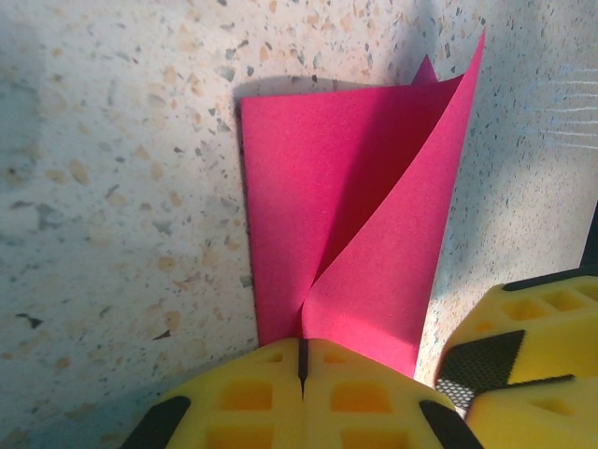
Point (267, 271) is at a depth of 8.0cm.
The z-distance from the camera to point (416, 173) is 9.7cm.
Taking depth into account, point (267, 271) and point (515, 409) are 5.8cm apart.
The photo places point (157, 203) at a depth of 6.1cm.
Along the camera's viewing axis, point (515, 409) is 7.3cm out.
Measured from the camera, point (390, 359) is 11.8cm away.
Point (550, 393) has a depth from the camera of 7.4cm.
